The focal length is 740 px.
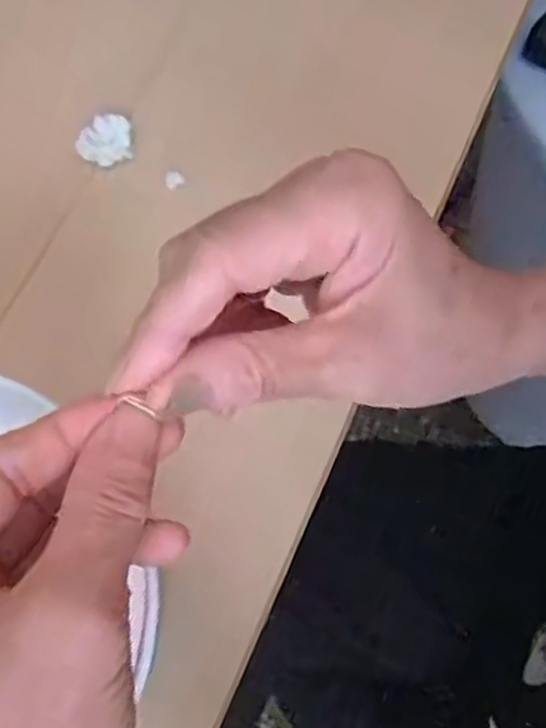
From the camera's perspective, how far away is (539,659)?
14.98 inches

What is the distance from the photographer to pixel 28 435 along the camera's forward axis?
0.207 metres

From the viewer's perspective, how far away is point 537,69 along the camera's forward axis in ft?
1.969

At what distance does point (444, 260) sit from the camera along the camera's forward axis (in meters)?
0.224

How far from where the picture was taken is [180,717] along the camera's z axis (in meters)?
0.348

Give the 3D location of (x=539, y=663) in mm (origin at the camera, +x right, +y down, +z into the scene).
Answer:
(144, 164, 379)

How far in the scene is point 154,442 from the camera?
0.211 metres

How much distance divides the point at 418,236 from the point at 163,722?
0.853 ft

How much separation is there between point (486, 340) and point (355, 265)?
2.20 inches

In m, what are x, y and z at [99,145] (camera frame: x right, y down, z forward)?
(-0.098, -0.122, 0.453)

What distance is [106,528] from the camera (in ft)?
0.623

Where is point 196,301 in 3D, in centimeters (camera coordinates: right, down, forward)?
(-2.0, -1.5, 20.5)

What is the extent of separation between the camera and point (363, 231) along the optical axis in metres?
0.214

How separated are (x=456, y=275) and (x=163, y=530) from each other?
0.116 meters

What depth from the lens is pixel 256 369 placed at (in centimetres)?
21.5
